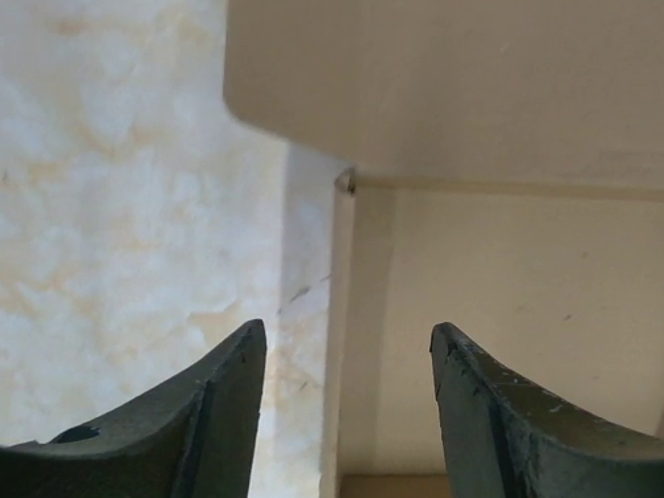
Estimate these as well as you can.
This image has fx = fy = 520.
pixel (x=465, y=461) or pixel (x=415, y=366) nearer to camera
Tell me briefly.
It's pixel (x=465, y=461).
How far is pixel (x=308, y=288) away from pixel (x=467, y=160)? Tell me briefly.
Roughly 0.111 meters.
Find the depth of pixel (x=554, y=368). Tell me briefly.
0.306 meters from the camera.
how far is pixel (x=489, y=477) from pixel (x=554, y=368) in real life
Tell me briefly.
Straight line: 0.246 meters.
How far is pixel (x=465, y=461) away from pixel (x=415, y=366)? Tell me briefly.
0.197 meters or so.
If I'm looking through this camera, how far away is pixel (x=467, y=160)? Tell me briefly.
Roughly 0.233 meters from the viewpoint.
How much distance separates the camera from pixel (x=146, y=186)? Tell me briefly.
The depth is 0.272 meters.
